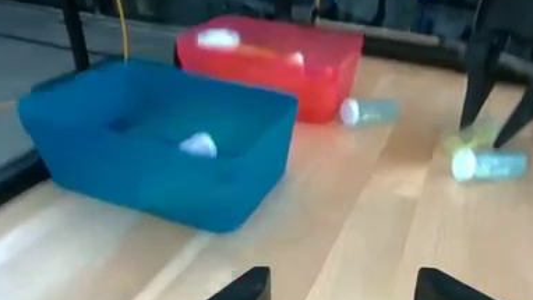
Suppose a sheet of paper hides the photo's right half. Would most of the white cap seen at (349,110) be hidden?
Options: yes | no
yes
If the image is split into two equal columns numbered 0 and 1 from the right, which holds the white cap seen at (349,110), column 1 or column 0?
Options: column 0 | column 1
column 0
